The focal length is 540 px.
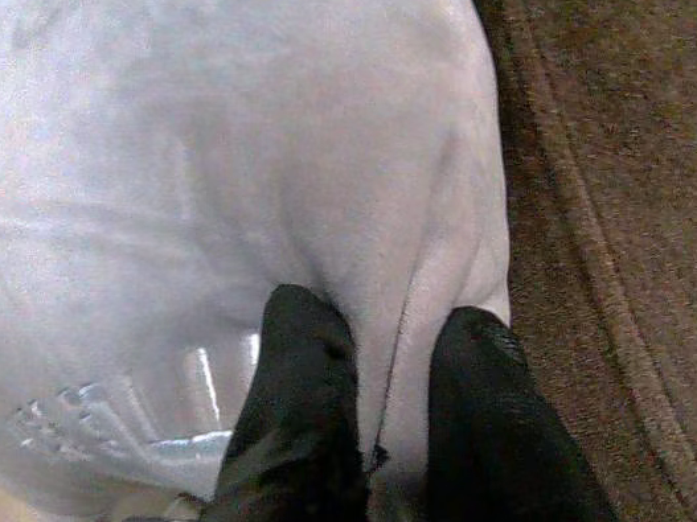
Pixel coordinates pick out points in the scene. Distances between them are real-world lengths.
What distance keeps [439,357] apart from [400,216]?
0.071ft

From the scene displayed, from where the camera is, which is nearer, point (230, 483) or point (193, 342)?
point (230, 483)

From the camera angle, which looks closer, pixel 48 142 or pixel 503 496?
pixel 503 496

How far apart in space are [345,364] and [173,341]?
0.164 ft

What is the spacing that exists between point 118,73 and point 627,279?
0.119m

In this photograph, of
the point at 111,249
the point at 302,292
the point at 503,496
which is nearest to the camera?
the point at 503,496

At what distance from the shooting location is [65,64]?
0.411 ft

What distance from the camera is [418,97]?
3.37 inches

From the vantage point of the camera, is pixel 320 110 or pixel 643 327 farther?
pixel 643 327

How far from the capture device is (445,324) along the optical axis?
79 mm

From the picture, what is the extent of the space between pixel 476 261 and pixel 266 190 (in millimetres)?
37

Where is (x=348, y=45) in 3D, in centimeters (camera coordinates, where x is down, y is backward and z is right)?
(-3.4, -8.7, 0.0)

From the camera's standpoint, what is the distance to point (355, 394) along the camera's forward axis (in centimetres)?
7.2

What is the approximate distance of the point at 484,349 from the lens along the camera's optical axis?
73 millimetres

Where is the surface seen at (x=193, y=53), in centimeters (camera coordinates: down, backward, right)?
(-3.8, -10.0, -2.9)

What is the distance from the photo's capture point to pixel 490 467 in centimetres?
6.2

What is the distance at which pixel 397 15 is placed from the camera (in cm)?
8.9

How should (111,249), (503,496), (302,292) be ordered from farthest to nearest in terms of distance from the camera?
(111,249) → (302,292) → (503,496)

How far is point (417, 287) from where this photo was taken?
81 millimetres

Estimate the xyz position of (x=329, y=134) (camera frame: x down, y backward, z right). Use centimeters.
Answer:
(-2.0, -8.5, -0.3)

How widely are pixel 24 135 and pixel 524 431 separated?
0.417 feet

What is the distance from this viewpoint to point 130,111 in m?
0.109

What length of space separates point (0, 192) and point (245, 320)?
0.251 ft
